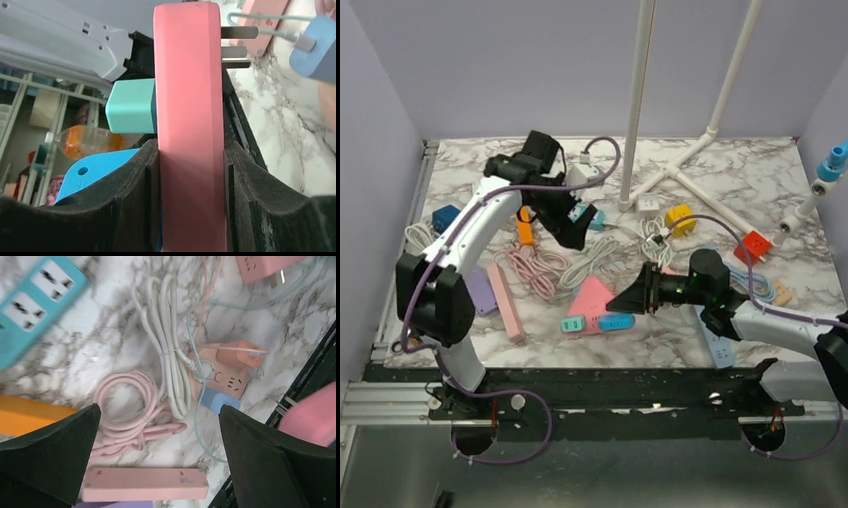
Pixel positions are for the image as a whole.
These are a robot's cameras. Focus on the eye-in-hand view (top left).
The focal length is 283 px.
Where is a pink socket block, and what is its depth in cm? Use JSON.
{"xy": [188, 79], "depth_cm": 12.5}
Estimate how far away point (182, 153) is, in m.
0.125
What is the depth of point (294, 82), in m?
0.313
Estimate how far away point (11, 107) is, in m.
2.089
